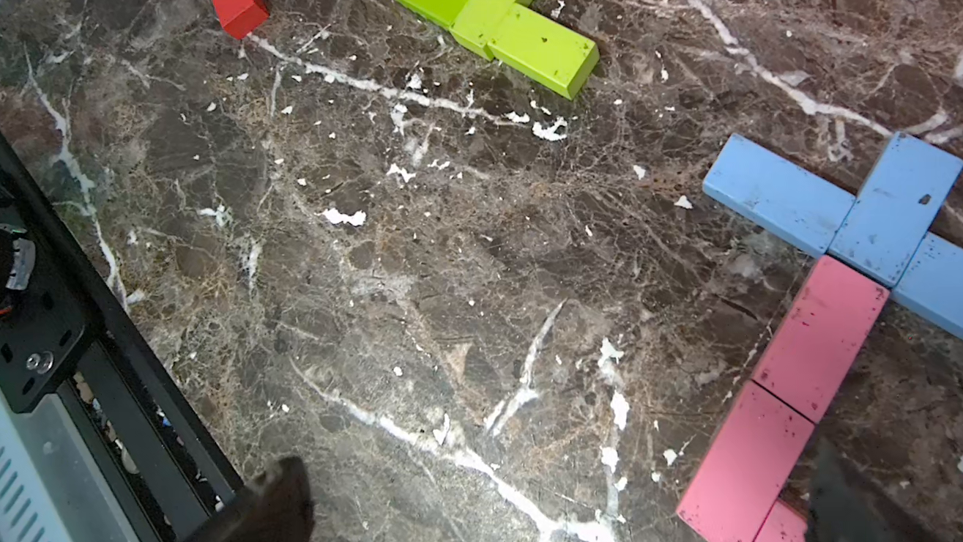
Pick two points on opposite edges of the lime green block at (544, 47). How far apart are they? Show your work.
Physical size ≈ 3.4 cm
Edge pixels: (529, 77), (558, 23)
Apparent size = sqrt((558 - 529)^2 + (77 - 23)^2) = 61 px
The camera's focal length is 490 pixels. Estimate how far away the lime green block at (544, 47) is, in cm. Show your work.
Depth = focal length * physical size / apparent size = 490 * 3.4 / 61 = 27.3 cm
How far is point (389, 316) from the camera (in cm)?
27.8
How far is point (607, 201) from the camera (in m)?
0.264
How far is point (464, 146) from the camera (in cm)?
29.6
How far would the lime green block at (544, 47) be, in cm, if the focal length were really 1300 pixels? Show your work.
Depth = focal length * physical size / apparent size = 1300 * 3.4 / 61 = 72.5 cm
